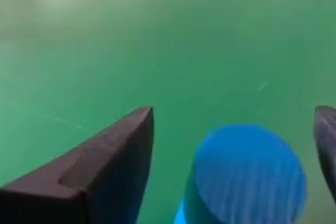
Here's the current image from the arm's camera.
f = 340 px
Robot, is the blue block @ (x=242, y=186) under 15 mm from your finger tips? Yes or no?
no
